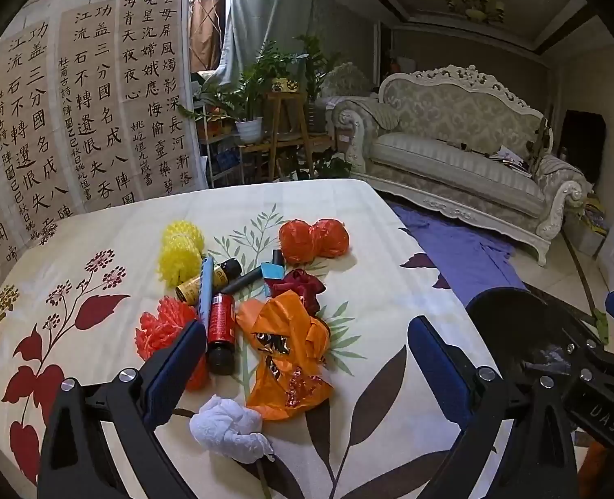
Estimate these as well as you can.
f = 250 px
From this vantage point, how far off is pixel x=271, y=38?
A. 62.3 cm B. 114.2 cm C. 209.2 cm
B
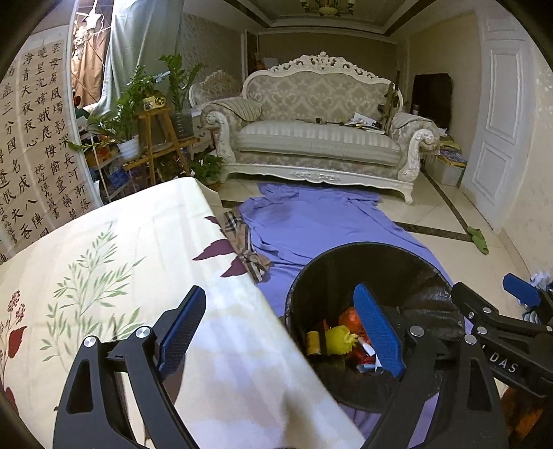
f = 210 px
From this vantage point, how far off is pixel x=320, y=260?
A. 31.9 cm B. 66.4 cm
A
